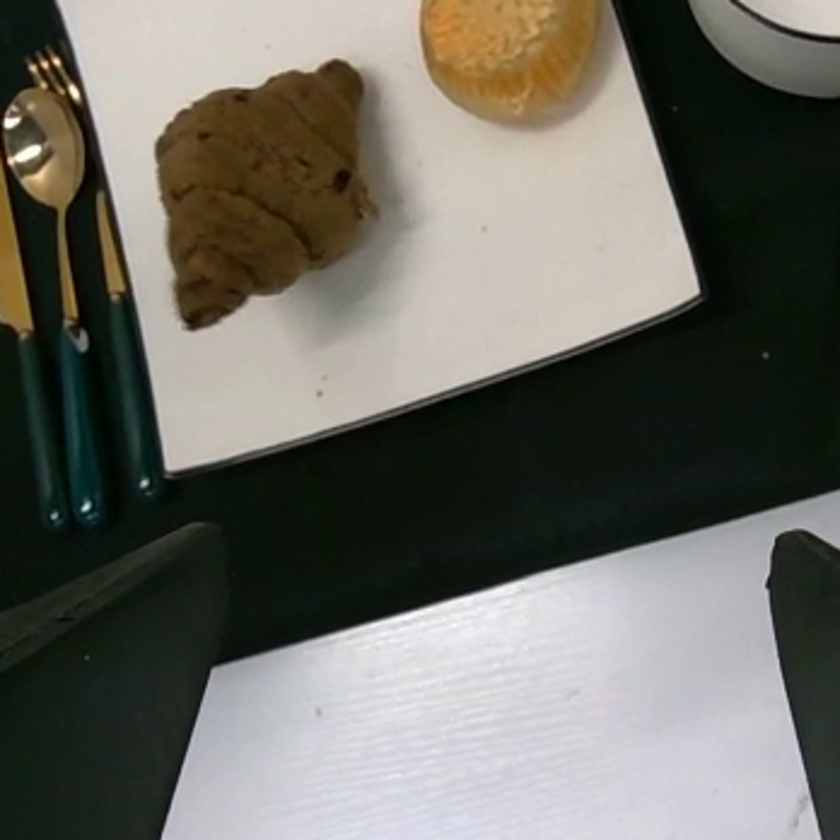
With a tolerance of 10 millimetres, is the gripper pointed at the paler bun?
Nope.
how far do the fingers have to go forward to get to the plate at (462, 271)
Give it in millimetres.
About 187 millimetres.
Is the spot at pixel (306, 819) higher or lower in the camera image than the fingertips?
Lower.
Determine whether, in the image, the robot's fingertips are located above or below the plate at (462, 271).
Below.
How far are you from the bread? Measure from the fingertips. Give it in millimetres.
About 210 millimetres.
